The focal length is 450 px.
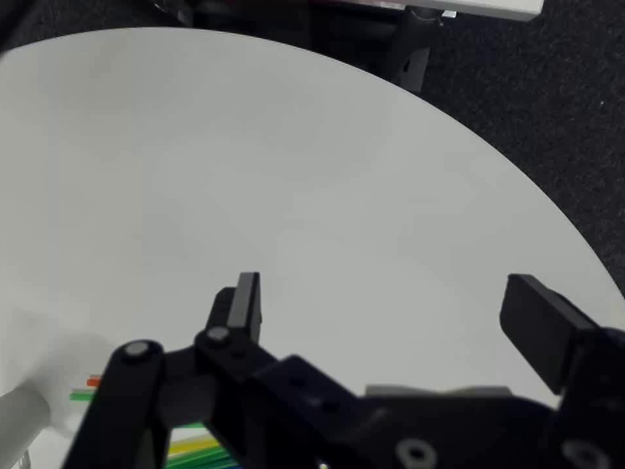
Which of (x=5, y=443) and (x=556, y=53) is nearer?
(x=5, y=443)

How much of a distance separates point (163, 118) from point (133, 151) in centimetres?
4.9

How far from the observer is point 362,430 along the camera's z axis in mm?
78

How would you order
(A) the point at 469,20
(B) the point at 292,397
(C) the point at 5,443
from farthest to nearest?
(A) the point at 469,20 > (C) the point at 5,443 > (B) the point at 292,397

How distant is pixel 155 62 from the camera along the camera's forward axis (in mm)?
460

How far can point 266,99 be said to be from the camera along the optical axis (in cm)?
46.0

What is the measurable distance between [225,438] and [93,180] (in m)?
0.454

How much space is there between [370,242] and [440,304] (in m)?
0.101

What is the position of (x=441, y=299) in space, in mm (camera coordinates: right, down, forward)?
(138, 70, 487)

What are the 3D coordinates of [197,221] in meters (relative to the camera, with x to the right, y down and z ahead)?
(-0.128, -0.015, 0.489)

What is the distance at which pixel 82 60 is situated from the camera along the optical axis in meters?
0.465

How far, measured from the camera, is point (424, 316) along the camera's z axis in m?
0.492

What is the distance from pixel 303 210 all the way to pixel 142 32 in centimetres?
24.9

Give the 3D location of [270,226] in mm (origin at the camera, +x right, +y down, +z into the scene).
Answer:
(-46, -9, 485)

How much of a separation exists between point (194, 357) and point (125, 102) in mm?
432

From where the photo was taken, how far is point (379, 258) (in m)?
0.484

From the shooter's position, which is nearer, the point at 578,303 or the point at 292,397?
the point at 292,397

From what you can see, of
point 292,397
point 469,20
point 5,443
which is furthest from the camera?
point 469,20

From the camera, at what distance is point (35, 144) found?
1.594 ft

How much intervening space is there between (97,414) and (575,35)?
1.352 metres

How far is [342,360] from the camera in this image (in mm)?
508

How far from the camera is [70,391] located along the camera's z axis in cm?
54.4

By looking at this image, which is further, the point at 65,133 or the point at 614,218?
the point at 614,218
